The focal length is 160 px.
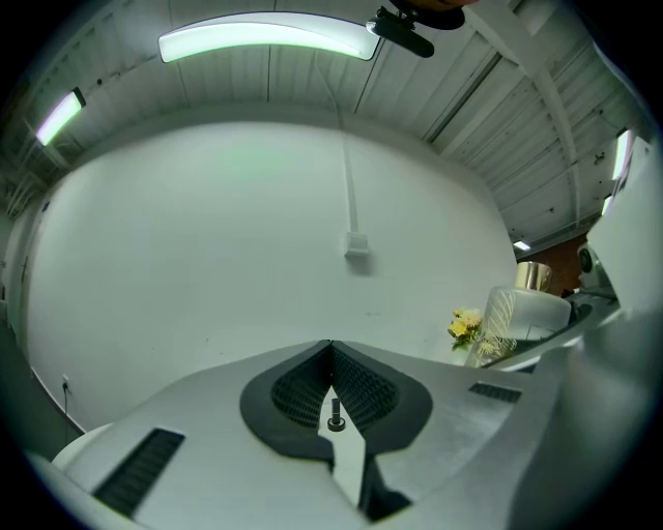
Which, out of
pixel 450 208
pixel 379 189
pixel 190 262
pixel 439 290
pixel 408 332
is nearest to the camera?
pixel 190 262

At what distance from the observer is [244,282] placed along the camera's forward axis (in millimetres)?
496

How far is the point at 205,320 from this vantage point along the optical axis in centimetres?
43.2

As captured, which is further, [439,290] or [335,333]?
[439,290]

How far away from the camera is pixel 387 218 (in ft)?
2.303

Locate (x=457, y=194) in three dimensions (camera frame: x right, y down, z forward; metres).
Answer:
(0.997, -0.555, 0.967)

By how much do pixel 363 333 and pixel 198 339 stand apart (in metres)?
0.578

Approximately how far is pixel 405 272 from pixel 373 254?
0.558 ft

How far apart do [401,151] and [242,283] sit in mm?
1282

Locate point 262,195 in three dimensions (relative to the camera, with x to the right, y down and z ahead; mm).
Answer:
(-283, -294, 599)

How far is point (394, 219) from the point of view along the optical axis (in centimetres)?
71.0

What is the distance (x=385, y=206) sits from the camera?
28.46 inches

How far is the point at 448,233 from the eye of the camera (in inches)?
31.16

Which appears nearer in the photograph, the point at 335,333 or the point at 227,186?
the point at 335,333

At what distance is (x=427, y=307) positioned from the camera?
2.040ft

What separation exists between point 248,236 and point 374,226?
1.718ft

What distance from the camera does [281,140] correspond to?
71.8 centimetres
